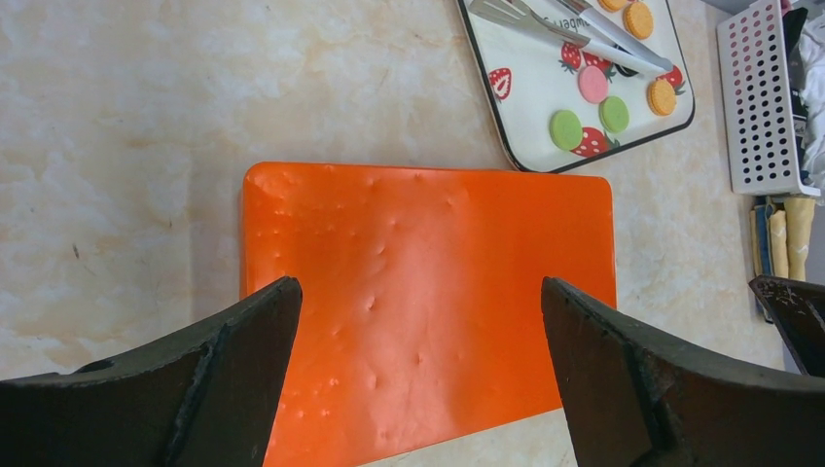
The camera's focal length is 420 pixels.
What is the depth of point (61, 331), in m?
0.262
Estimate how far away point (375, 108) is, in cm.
37.3
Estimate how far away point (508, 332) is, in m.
0.332
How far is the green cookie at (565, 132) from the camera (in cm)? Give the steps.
Physical span ≈ 4.5 cm
Edge pixels: (565, 110), (565, 150)
Span in the image = 150 - 110 = 40 px
Distance from the camera = focal length · physical span / span in the image = 420 · 4.5 / 40 = 47.2 cm
